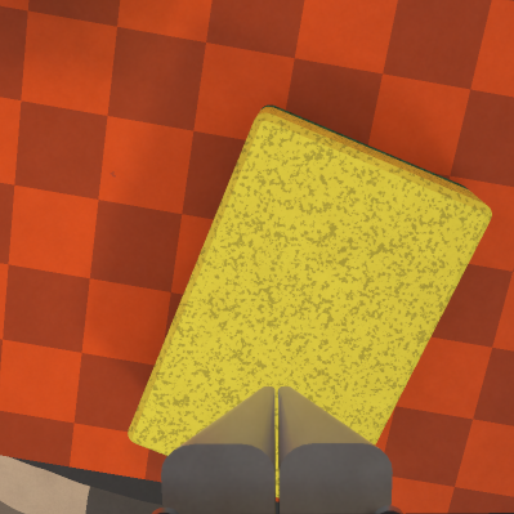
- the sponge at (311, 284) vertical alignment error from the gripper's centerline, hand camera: up: 1.6cm
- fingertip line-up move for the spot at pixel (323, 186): right: 1.3cm / up: 4.5cm
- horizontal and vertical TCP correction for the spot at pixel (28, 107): left: 7.7cm / up: 6.3cm
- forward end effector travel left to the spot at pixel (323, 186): 4.3cm
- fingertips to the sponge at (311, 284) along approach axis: 4.3cm
